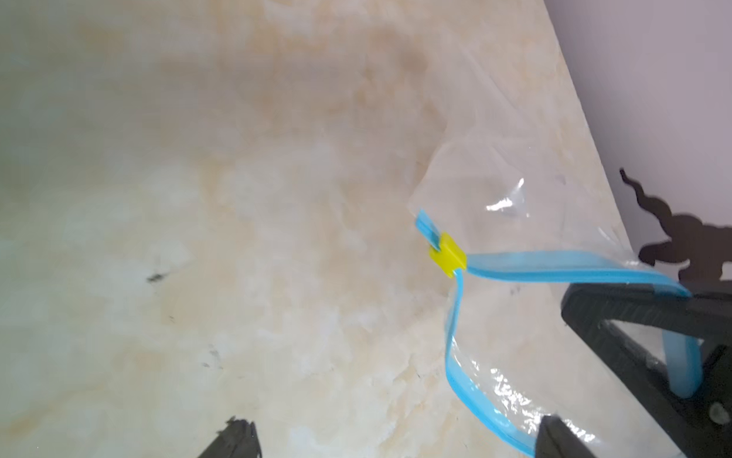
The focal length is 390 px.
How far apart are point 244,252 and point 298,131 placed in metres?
0.101

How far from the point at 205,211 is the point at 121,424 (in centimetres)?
12.2

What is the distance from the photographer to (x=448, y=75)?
41.7 centimetres

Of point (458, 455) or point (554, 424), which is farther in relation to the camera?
point (458, 455)

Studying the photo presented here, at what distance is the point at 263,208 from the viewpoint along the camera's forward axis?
0.291 metres

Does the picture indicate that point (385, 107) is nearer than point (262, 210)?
No

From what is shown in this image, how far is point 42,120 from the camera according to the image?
0.238 m

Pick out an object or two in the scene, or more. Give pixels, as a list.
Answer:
- zipper (553,261)

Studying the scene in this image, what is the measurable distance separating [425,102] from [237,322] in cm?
26.2

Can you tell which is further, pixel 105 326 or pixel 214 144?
pixel 214 144

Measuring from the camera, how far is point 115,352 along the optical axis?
0.765ft

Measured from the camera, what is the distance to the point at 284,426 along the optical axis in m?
0.269

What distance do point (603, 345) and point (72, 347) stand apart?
26.6 centimetres

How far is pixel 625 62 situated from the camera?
54.7 centimetres

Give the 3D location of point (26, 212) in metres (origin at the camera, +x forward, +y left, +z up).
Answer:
(0.226, 0.183, 0.009)

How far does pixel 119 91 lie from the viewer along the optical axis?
0.853ft

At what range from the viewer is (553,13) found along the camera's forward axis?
613mm

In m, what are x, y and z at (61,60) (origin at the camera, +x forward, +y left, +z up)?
(0.248, 0.183, 0.095)
